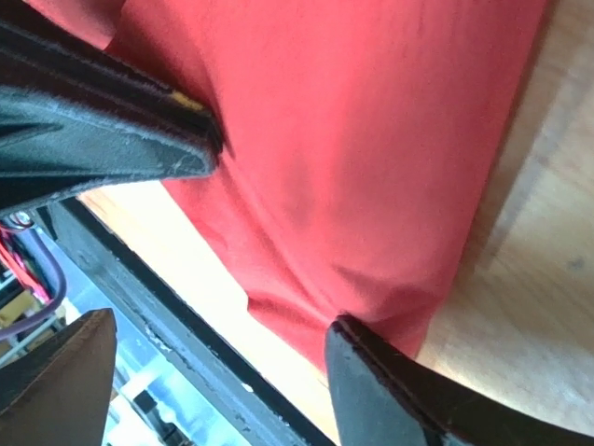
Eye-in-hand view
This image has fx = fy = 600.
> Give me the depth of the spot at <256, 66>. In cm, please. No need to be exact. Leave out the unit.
11
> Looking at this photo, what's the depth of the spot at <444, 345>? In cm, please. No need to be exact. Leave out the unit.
14
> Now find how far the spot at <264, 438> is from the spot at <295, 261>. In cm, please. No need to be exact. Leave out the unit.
24
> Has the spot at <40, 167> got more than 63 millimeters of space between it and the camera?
Yes
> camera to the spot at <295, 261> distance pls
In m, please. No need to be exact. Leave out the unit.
0.15
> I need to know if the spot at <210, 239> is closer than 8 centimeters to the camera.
No
